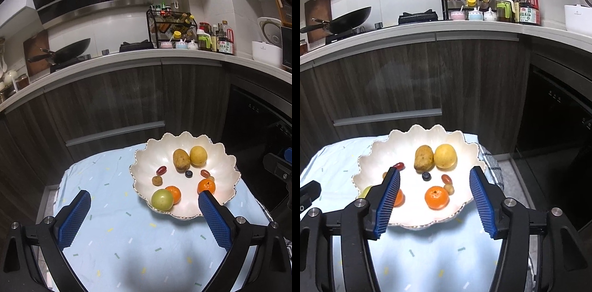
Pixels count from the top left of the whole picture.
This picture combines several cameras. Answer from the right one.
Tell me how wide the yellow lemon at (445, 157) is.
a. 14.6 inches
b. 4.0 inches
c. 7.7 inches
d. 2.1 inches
d. 2.1 inches

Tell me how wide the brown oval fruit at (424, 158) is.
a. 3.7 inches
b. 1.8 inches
b. 1.8 inches

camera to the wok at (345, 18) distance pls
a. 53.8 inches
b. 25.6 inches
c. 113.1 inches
b. 25.6 inches

